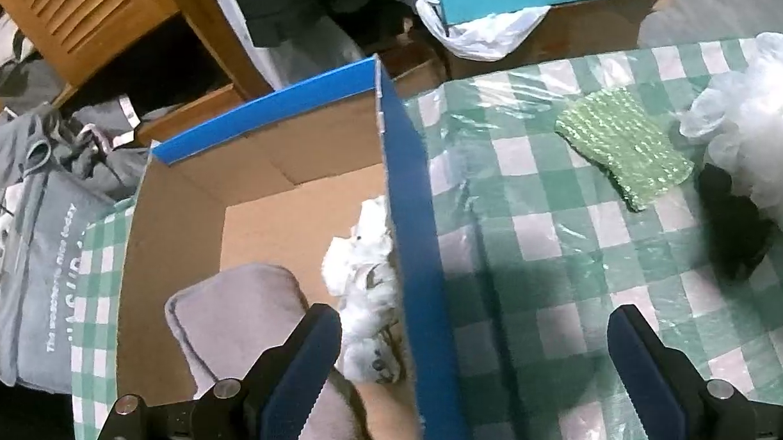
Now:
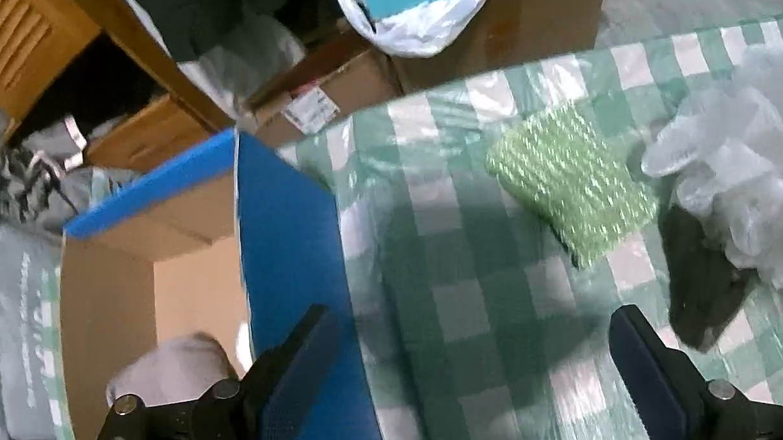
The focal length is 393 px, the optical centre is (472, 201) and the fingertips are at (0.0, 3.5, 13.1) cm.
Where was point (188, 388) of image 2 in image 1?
[262, 305]
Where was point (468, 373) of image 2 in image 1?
[542, 290]
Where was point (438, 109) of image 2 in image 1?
[517, 84]
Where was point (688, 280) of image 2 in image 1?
[721, 223]
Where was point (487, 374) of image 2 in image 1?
[558, 292]
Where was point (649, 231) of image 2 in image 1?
[687, 187]
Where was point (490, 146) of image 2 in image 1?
[559, 113]
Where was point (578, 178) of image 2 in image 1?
[630, 139]
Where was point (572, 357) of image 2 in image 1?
[629, 282]
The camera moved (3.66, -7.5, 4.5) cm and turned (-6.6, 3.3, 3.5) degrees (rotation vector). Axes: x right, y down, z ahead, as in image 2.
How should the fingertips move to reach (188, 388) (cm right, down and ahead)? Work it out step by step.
Same point in image 1: (262, 305)
Lens distortion: too large to triangulate
Depth: about 19.4 cm
Right of the camera: about -19.5 cm
Down from the camera: about 12.8 cm
Offset = (right, down, depth) - fingertips = (-19.5, 12.8, 19.4) - (0.0, 3.5, 13.1) = (-19.5, 9.3, 6.3) cm
Between the fingers? no
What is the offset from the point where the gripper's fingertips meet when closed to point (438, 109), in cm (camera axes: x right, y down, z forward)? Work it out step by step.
Same point in image 1: (517, 84)
Lens distortion: small
Corrected for the turn = (517, 84) rotated by (6.6, -3.3, -3.5) degrees = (487, 31)
Shift in y = 31 - 109 = -78 px
Pixels from centre = 31 - 201 = -170 px
Depth = (focal length * move down - pixels from centre * move ahead) / shift = (393 * (-7.5) - (-170) * 4.5) / (-78) = (-2947.5 - (-765)) / (-78) = -2182.5 / (-78) = 28.0 cm
Right of the camera: about -2.5 cm
Down from the camera: about -6.7 cm
Offset = (right, down, depth) - fingertips = (-2.5, -6.7, 28.0) - (0.0, 3.5, 13.1) = (-2.5, -10.2, 14.9) cm
Between the fingers? no
